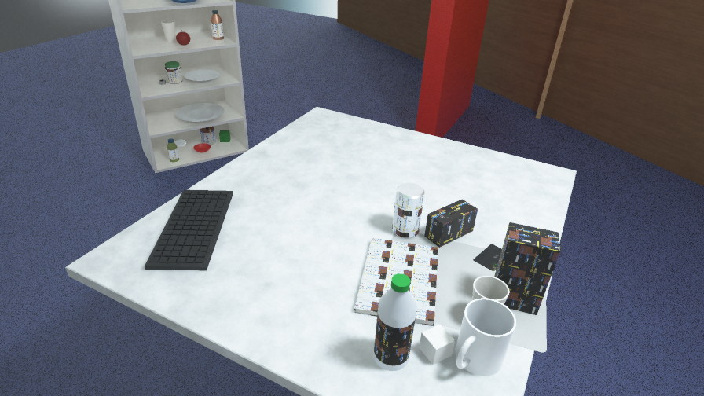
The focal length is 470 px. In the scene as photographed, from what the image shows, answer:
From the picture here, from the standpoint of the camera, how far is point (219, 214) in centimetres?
116.0

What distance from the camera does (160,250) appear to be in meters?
1.042

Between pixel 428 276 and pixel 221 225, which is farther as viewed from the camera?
pixel 221 225

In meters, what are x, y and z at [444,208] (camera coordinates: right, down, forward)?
(0.221, 0.025, 1.130)

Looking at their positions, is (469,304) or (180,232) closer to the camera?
(469,304)

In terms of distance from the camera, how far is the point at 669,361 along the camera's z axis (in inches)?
65.25

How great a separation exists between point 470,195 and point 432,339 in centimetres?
57.5

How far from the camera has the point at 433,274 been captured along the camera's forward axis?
101.6cm

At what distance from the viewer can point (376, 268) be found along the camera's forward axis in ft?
3.364

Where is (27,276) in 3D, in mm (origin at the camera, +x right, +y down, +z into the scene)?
(-1295, 312, 1883)

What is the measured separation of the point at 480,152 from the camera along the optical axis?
1.528 metres

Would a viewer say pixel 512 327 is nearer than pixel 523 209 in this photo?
Yes

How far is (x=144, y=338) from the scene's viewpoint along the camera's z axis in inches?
65.05

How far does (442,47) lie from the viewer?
102.07 inches

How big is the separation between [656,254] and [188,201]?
6.758 ft

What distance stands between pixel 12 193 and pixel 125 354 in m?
1.327

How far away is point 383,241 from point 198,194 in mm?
506
